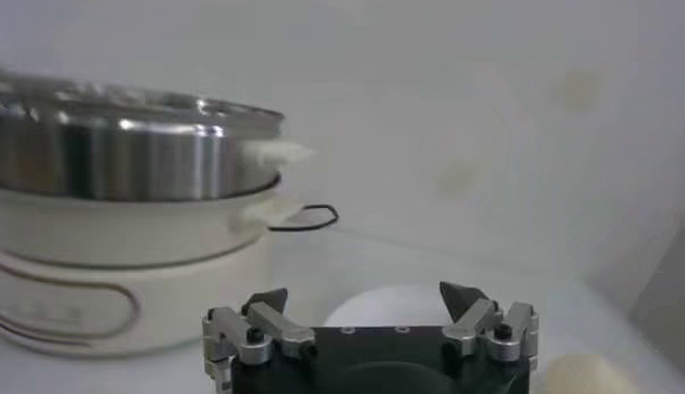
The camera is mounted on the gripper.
camera range to the spot at pixel column 365, row 320 (inches): 16.9
camera range to the spot at pixel column 81, row 390 (inches): 11.7
camera range to the spot at pixel column 638, row 91 (inches): 22.9
camera range to the spot at pixel column 147, row 131 (inches): 10.8
